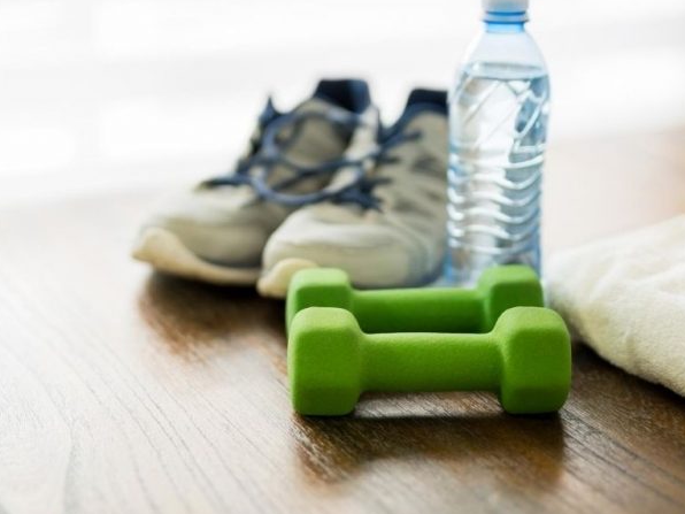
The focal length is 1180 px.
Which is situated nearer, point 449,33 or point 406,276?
point 406,276

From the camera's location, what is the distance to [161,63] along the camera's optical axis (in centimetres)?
176

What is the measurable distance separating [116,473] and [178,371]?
18cm

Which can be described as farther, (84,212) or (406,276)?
(84,212)

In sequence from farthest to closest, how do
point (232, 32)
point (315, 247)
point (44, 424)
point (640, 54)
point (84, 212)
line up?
1. point (640, 54)
2. point (232, 32)
3. point (84, 212)
4. point (315, 247)
5. point (44, 424)

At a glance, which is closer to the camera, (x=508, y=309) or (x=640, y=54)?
(x=508, y=309)

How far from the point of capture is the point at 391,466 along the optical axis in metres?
0.89

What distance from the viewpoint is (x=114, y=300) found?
1.22m

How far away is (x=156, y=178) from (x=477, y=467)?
103cm

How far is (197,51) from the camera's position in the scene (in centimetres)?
178

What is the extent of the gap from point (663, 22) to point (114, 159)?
1.09 m

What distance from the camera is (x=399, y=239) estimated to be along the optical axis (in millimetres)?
1183

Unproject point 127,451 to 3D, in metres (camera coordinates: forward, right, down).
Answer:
(0.91, -0.17, 0.15)

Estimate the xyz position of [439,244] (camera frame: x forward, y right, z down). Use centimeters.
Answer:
(123, 10, -1)

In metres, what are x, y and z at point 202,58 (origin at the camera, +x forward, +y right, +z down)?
(1.79, -0.21, -0.30)

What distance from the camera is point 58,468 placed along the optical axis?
889mm

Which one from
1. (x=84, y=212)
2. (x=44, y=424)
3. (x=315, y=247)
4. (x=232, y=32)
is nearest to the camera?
(x=44, y=424)

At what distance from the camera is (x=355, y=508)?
832 mm

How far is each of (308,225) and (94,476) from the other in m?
0.39

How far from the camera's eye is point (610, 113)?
2220 mm

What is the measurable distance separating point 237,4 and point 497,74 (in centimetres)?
70

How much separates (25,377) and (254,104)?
2.94 ft

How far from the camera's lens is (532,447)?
92 centimetres
